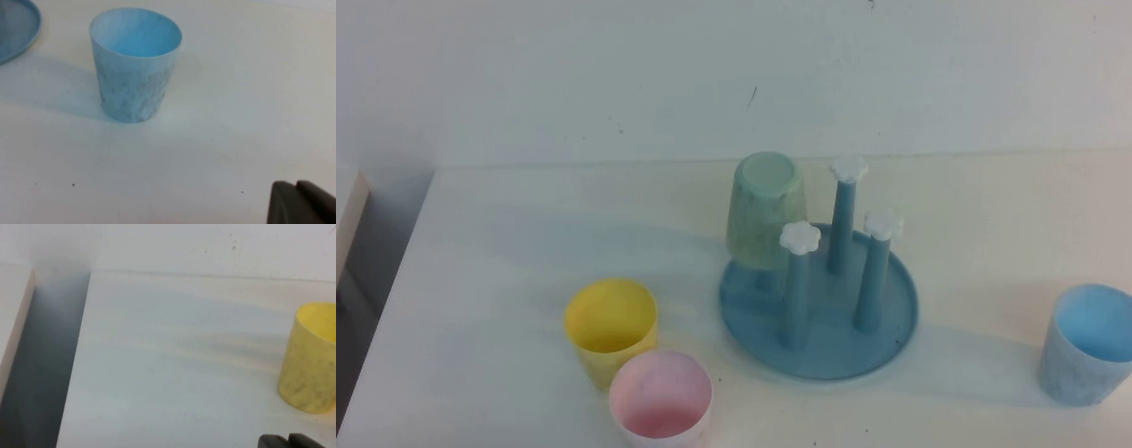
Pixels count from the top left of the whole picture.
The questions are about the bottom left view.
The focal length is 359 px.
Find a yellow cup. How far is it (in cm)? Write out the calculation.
Pixel: (311, 358)
Edge pixels: (307, 303), (307, 412)
Size in the image = 412 − 303 = 109 px
Real size ≈ 10.3 cm
Depth = focal length × real size / size in the image = 359 × 10.3 / 109 = 33.9 cm
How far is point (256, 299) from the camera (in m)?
0.525
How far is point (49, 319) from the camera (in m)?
0.603
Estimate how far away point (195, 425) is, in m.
0.328
